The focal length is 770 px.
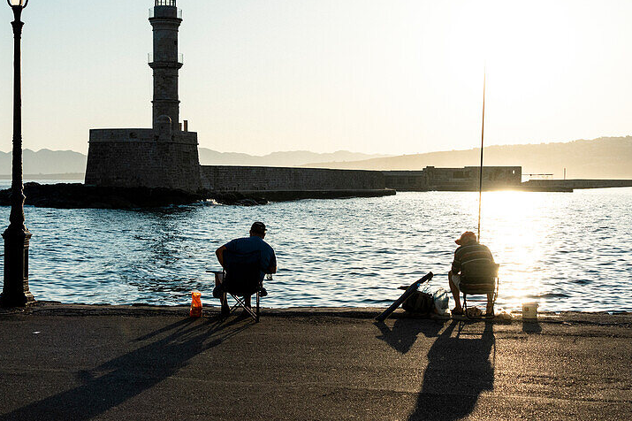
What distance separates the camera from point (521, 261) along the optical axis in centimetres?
2877

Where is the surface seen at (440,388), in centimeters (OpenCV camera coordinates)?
(98, 140, 602)

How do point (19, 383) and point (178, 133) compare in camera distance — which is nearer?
point (19, 383)

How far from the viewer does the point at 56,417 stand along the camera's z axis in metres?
5.38

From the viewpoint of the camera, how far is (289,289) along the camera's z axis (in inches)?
744

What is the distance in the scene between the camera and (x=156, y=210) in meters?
61.3

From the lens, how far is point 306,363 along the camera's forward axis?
6876 millimetres

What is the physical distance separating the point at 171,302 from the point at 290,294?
9.29 feet

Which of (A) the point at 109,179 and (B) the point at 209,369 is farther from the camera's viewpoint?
(A) the point at 109,179

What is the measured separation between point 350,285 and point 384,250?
460 inches

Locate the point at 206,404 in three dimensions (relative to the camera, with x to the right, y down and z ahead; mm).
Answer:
(-789, 1403, 5646)

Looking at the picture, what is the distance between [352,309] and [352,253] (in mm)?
20164

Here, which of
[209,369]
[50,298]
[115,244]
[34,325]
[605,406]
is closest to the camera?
[605,406]

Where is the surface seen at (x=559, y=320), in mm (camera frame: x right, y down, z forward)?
(2829, 1277, 8808)

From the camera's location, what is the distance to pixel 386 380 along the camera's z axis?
6265 millimetres

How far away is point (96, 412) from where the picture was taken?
549 cm

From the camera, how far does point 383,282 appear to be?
20.7m

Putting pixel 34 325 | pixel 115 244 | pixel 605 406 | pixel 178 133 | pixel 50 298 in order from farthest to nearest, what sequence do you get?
1. pixel 178 133
2. pixel 115 244
3. pixel 50 298
4. pixel 34 325
5. pixel 605 406

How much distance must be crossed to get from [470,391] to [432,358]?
1.13m

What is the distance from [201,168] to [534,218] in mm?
32266

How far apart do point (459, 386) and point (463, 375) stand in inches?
14.7

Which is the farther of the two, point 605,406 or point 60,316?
point 60,316

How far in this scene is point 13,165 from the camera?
34.9ft
